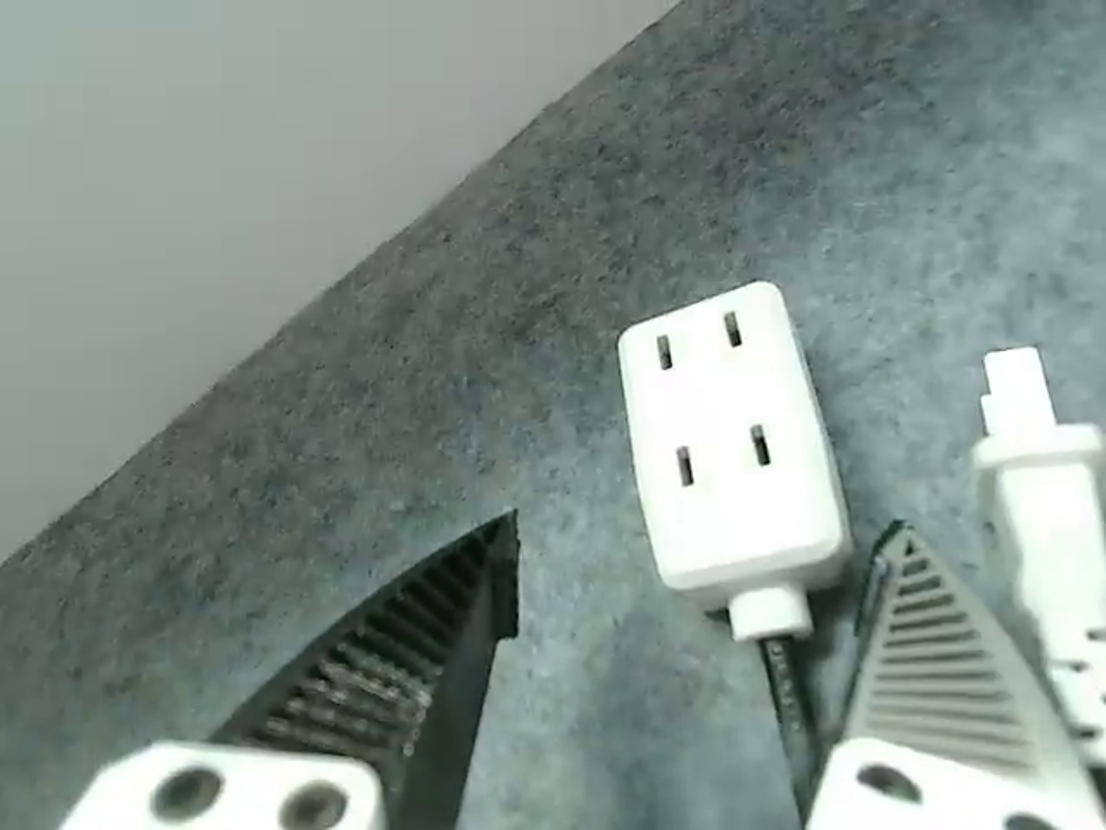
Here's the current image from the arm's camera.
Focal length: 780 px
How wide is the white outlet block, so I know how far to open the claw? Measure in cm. Around 2.8 centimeters
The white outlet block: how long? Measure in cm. Around 5.3 centimeters
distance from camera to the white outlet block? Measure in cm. Around 11.3 centimeters
